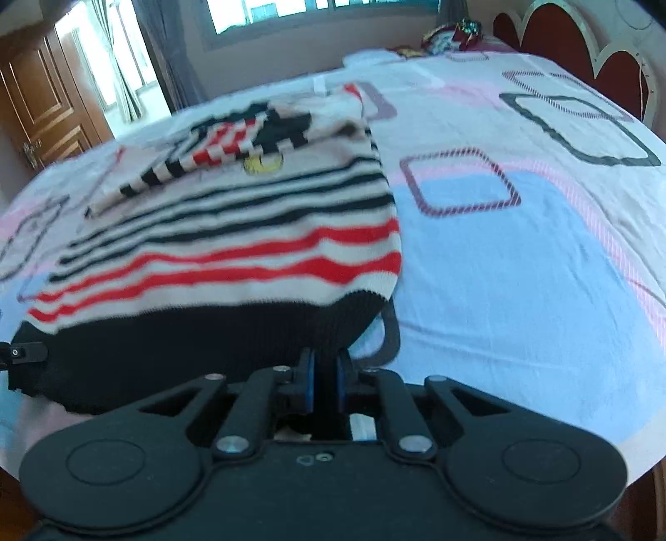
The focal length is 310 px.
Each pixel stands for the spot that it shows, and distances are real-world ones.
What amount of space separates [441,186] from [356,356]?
0.618 ft

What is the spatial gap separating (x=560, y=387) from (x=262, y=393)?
167mm

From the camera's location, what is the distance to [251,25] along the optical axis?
4.774ft

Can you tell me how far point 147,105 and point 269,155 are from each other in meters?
3.906

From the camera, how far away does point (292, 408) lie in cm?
9.1

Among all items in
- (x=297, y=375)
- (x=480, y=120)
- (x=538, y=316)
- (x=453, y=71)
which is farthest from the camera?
(x=453, y=71)

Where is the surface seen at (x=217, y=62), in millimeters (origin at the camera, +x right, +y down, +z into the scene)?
(-755, -1495, 1595)

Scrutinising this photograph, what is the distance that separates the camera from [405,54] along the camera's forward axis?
1324 millimetres

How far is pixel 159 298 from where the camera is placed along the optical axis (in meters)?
0.219

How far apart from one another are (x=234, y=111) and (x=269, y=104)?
79 mm

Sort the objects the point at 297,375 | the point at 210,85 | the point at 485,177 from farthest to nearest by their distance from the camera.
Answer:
the point at 210,85
the point at 485,177
the point at 297,375

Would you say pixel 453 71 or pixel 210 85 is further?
pixel 210 85

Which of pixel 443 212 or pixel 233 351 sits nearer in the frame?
pixel 233 351

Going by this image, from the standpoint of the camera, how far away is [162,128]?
0.595 metres

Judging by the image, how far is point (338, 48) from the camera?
163.1 centimetres

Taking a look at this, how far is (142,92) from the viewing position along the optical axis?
2760 mm

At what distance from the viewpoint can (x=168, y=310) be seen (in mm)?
212

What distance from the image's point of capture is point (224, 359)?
0.598 ft

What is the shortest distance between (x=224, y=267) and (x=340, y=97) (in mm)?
365

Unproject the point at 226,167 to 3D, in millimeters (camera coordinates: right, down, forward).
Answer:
(-129, -146, 356)

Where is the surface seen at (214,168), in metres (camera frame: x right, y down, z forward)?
(-0.149, -0.150, 0.362)

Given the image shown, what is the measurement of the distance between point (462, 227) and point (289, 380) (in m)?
0.195

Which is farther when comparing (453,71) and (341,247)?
(453,71)
